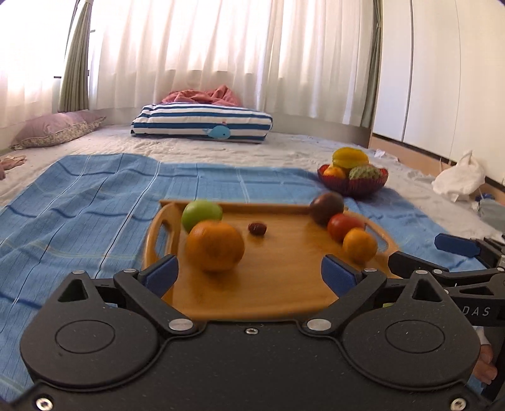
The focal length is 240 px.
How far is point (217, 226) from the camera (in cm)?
25.8
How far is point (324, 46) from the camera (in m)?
1.455
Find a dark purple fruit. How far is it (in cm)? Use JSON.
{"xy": [326, 207], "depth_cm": 39.1}
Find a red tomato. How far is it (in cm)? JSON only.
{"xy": [343, 225], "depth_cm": 35.4}
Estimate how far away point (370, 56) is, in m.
1.517
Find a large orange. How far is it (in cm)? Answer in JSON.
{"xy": [214, 246], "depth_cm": 24.3}
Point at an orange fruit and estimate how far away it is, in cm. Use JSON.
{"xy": [334, 172], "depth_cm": 62.5}
